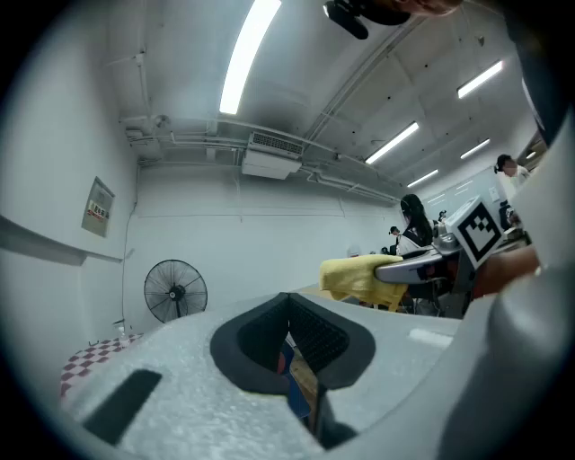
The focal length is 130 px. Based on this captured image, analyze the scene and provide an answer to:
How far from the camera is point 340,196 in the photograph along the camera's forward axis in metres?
3.56

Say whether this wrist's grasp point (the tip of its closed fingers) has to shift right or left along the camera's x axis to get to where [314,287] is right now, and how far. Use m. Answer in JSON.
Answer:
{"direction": "right", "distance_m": 0.444}

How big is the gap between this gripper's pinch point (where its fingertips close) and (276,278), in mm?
2163

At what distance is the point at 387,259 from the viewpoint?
0.620 feet

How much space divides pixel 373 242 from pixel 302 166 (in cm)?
316.6

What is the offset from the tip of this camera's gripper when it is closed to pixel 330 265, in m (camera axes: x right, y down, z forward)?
(0.073, 0.023, 0.135)

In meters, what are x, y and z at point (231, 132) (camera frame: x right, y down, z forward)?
(-0.903, -1.499, 1.841)

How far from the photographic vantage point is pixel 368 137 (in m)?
2.57

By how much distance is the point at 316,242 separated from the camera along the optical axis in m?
2.72

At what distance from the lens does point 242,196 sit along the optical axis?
2.26 metres

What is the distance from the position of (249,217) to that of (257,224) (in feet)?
0.56

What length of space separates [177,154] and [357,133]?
361.7 centimetres

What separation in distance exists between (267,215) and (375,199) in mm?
4533

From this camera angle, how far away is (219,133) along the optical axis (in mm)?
1706

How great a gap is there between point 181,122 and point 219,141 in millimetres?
624

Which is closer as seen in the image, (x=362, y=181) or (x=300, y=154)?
(x=300, y=154)

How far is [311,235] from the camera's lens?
2.70 meters

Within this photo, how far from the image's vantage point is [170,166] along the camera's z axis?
174.8 centimetres

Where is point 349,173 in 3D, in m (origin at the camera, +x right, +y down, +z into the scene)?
(1.763, -1.458, 3.495)

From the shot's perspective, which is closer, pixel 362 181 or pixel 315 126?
pixel 315 126

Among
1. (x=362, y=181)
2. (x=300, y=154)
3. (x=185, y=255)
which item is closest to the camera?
(x=185, y=255)

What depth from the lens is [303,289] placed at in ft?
6.95

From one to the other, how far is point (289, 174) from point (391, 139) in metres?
2.12

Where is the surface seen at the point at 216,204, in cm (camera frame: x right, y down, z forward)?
(-114.0, -33.6, 200.7)

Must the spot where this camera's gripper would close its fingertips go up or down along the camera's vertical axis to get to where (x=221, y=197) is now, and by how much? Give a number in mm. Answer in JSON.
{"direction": "up", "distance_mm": 519}

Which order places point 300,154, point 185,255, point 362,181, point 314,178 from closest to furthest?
point 185,255, point 300,154, point 314,178, point 362,181
